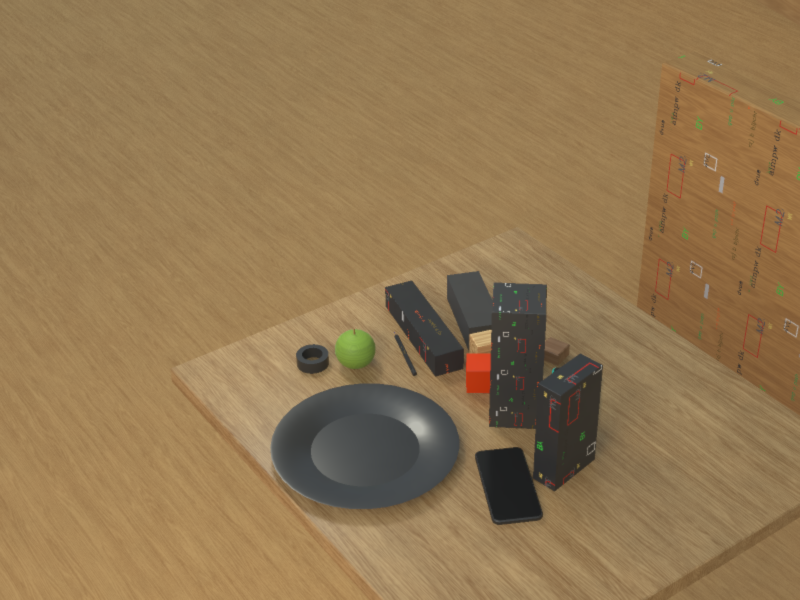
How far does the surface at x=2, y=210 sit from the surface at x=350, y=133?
1.15 m
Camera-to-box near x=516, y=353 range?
1.81 m
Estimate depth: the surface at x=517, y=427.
1.89 m
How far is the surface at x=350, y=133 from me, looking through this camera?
4.38 m
